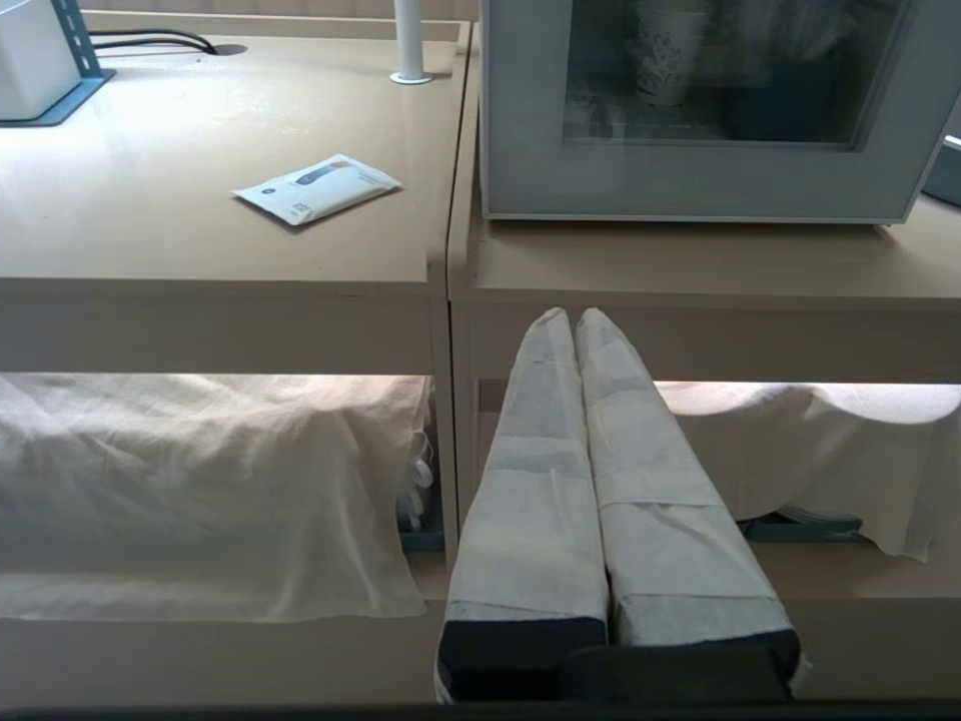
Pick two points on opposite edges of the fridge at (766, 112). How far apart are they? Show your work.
Actual size ≈ 37.5 cm
Edge pixels: (483, 112), (952, 112)
Size in pixels = 952 - 483 = 469 px
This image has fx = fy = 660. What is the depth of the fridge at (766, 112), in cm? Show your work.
Depth = focal length * actual size / size in pixels = 660 * 37.5 / 469 = 52.8 cm
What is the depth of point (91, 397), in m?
0.83
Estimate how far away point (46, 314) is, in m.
0.52
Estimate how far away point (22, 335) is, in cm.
53.4
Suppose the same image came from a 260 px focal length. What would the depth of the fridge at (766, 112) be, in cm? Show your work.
Depth = focal length * actual size / size in pixels = 260 * 37.5 / 469 = 20.8 cm
